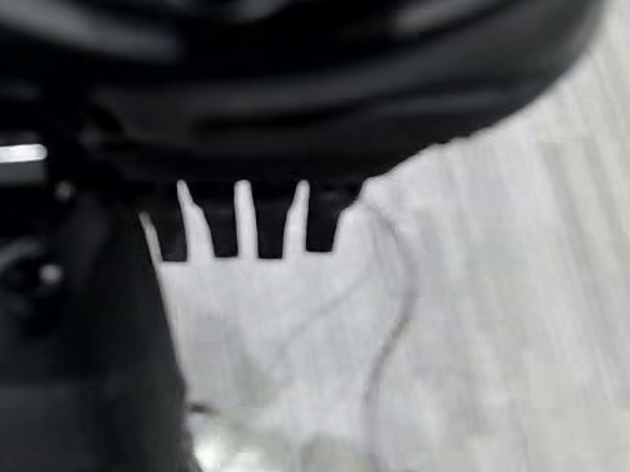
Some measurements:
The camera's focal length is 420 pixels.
The photo places the surface at (431, 143) at a depth of 6.9 cm.
Measured from the camera, the surface at (489, 442) is 68.5 cm away.
The range from the camera to the surface at (243, 370) is 61.4 cm.
